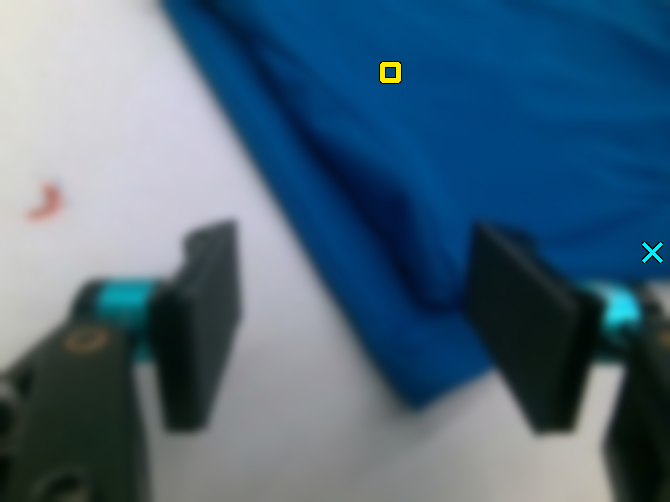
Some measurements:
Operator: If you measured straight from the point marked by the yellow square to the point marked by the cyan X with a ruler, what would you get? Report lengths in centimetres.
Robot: Approximately 12.4cm.
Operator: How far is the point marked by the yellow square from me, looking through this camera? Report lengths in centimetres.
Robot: 18.2cm, roughly.
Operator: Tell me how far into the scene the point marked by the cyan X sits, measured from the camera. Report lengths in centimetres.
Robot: Its depth is about 18.1cm.
